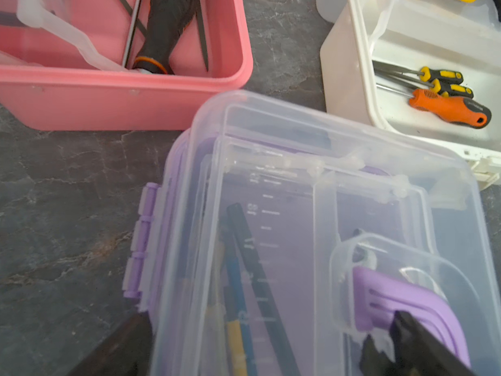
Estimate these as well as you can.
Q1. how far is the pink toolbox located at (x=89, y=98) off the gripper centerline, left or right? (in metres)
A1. 0.101 m to the left

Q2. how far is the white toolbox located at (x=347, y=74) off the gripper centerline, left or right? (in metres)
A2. 0.075 m to the right

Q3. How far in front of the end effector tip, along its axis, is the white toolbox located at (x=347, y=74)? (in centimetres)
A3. about 19.1 cm

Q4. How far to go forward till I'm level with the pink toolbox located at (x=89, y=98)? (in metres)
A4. about 0.097 m

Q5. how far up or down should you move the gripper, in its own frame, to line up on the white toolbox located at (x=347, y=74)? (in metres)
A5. 0.053 m up

